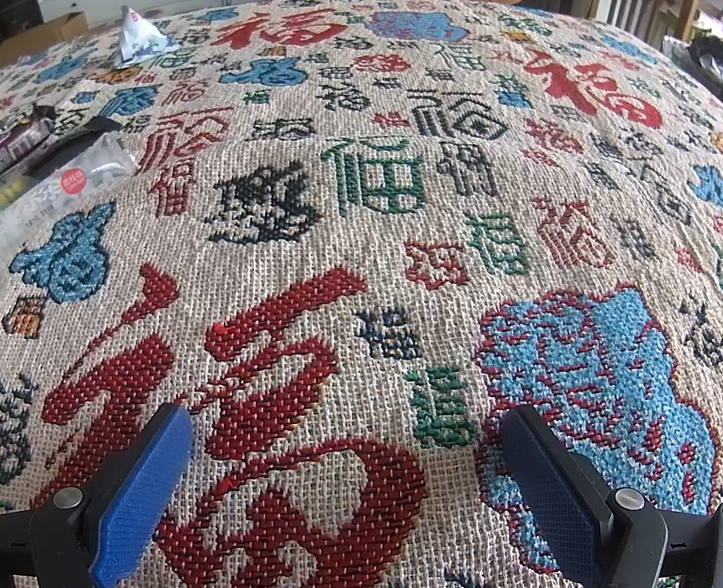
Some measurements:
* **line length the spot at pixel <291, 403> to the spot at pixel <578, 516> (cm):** 8.3
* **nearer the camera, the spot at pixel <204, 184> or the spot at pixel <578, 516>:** spot at pixel <578, 516>
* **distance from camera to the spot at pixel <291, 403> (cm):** 11.9
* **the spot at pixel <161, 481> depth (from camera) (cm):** 8.6
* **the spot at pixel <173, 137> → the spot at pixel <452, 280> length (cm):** 16.8
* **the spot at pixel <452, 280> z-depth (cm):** 14.8
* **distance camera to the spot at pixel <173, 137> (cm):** 20.6
